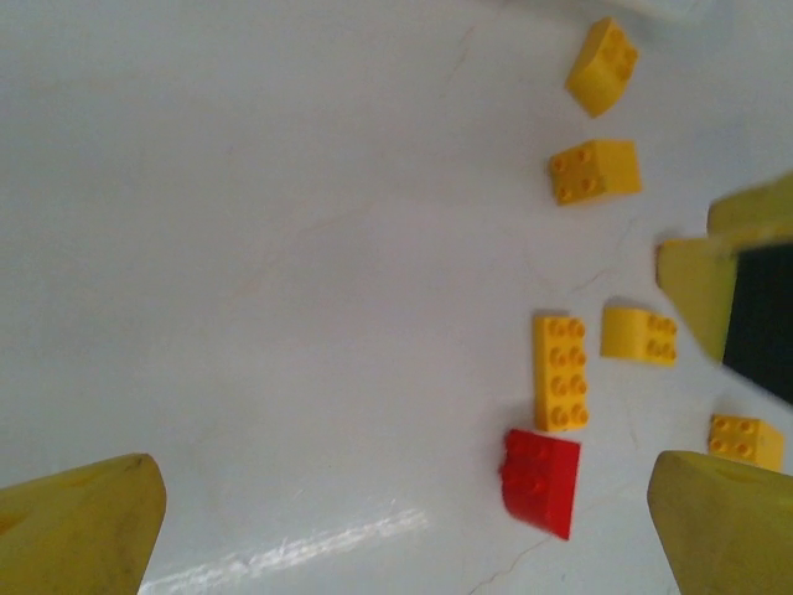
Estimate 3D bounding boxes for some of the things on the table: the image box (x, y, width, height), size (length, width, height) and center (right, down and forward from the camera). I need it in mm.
red toy brick: [501, 429, 79, 110]; [46, 23, 32]; [69, 93, 246] mm

